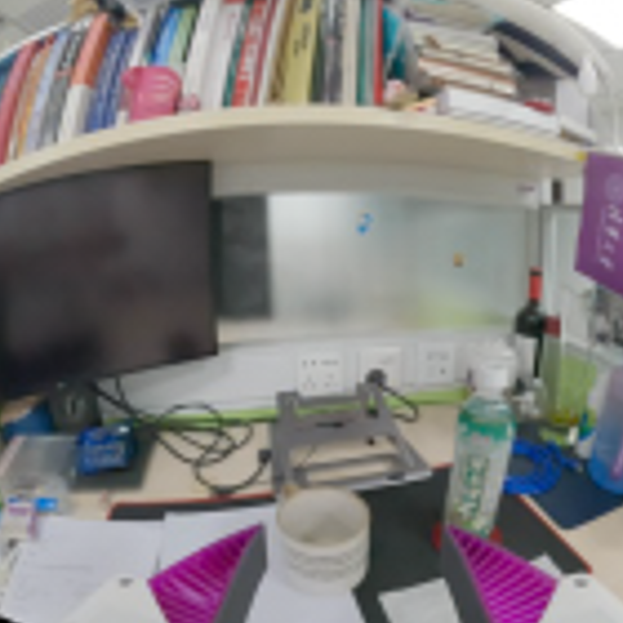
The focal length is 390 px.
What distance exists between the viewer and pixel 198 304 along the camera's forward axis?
1.969 ft

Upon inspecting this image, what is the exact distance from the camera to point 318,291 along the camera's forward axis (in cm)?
70.6

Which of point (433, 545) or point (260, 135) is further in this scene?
point (260, 135)

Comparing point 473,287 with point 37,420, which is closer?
point 37,420

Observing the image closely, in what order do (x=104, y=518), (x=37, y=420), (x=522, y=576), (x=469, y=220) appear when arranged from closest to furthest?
(x=522, y=576), (x=104, y=518), (x=37, y=420), (x=469, y=220)

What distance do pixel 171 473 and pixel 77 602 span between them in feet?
0.940

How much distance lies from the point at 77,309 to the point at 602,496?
0.822 m

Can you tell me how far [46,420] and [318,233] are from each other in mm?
606

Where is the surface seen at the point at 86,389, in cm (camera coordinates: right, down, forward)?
(-40.0, 11.8, 59.4)

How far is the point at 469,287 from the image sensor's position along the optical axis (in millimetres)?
742

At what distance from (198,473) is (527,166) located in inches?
28.44

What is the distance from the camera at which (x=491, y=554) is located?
103 millimetres

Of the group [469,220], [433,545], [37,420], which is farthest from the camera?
[469,220]

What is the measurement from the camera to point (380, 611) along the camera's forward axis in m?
0.287

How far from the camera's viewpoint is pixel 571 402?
1.876 feet

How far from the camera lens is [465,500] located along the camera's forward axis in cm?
34.4

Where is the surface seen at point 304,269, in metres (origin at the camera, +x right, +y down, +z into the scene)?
(-0.013, -0.077, 0.695)

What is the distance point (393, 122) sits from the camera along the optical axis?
413mm

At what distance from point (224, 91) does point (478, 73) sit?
342 mm

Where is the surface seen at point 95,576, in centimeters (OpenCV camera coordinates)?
(-26.3, 28.6, 31.6)

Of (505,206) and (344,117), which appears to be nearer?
(344,117)

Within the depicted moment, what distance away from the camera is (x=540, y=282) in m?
0.675

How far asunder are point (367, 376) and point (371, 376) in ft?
0.033
